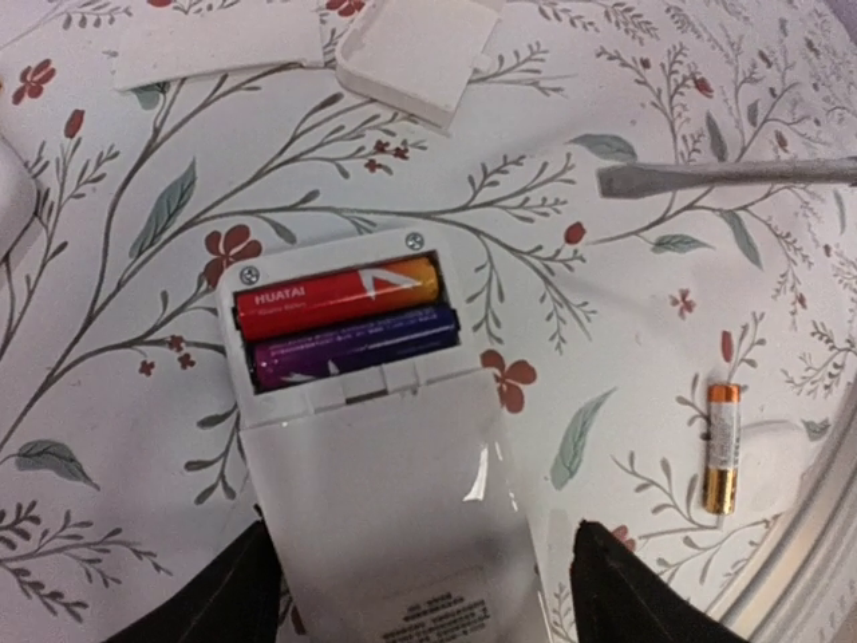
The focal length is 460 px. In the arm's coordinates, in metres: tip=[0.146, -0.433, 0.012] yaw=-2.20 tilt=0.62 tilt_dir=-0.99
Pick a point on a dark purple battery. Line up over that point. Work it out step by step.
Dark purple battery: at (372, 342)
Spot straight below the gripper: (426, 546)
Gap right in the picture ≈ -0.013 m
Gap up in the picture ≈ 0.046 m
Picture right, in the arm's axes = (cos(yaw), sin(yaw)) = (cos(-2.20), sin(-2.20)) = (-0.589, -0.808)
Picture up, in the arm's axes = (-sin(yaw), cos(yaw)) = (0.808, -0.589)
Move = gap right * picture right + gap up * picture up = -0.013 * (-0.589, -0.808) + 0.046 * (0.808, -0.589) = (0.045, -0.017) m
Goal = tip + move = (0.146, -0.433) + (0.045, -0.017) = (0.191, -0.450) m
Distance to move = sqrt(0.045^2 + (-0.017)^2) = 0.048 m
Lined up to begin with (within 0.02 m)? 0.048 >= 0.02, so no
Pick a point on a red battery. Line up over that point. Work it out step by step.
Red battery: at (289, 307)
Spot straight below the gripper: (426, 546)
Gap right in the picture ≈ -0.030 m
Gap up in the picture ≈ 0.053 m
Picture right, in the arm's axes = (cos(yaw), sin(yaw)) = (cos(-2.20), sin(-2.20)) = (-0.589, -0.808)
Picture up, in the arm's axes = (-sin(yaw), cos(yaw)) = (0.808, -0.589)
Move = gap right * picture right + gap up * picture up = -0.030 * (-0.589, -0.808) + 0.053 * (0.808, -0.589) = (0.060, -0.007) m
Goal = tip + move = (0.146, -0.433) + (0.060, -0.007) = (0.206, -0.440) m
Distance to move = sqrt(0.060^2 + (-0.007)^2) = 0.060 m
Lined up to begin with (within 0.02 m)? 0.060 >= 0.02, so no
